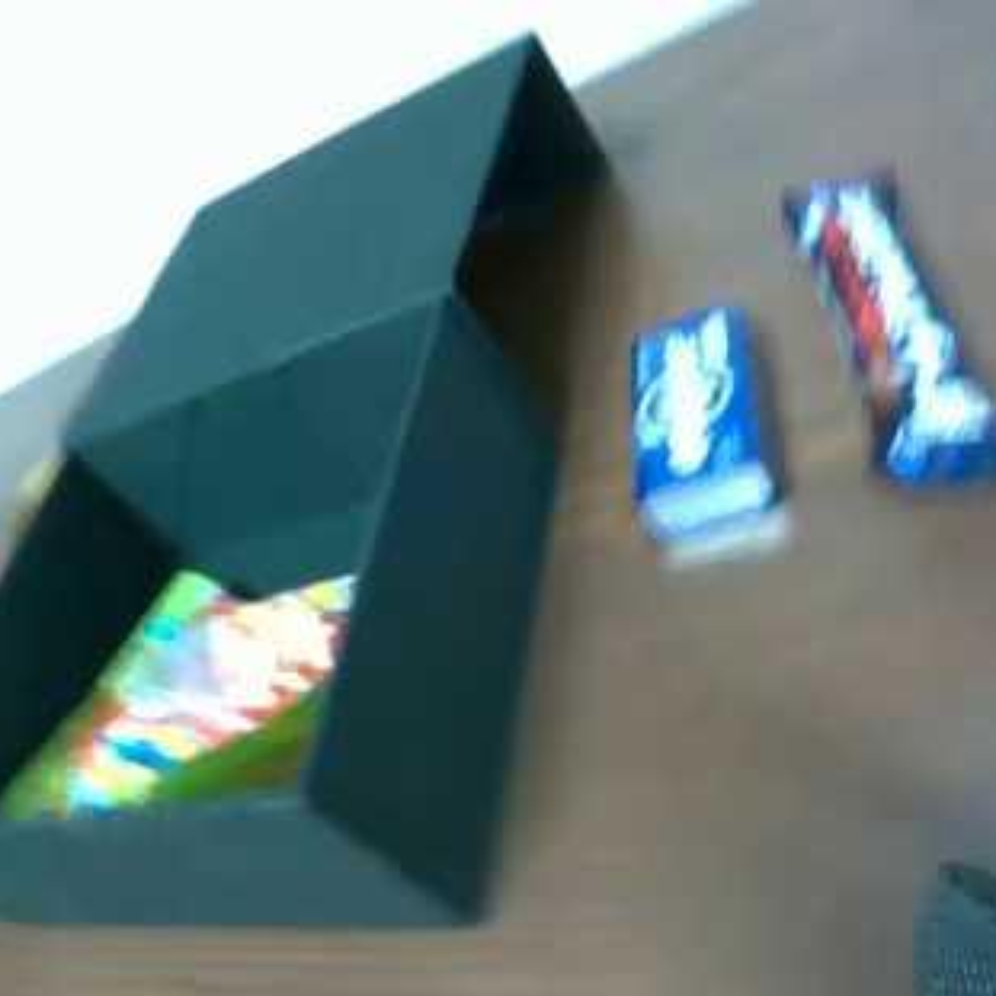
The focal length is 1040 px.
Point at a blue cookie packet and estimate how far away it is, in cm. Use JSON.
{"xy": [709, 491], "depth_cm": 30.7}
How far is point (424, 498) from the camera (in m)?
0.296
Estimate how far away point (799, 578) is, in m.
0.288
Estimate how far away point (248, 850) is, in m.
0.264
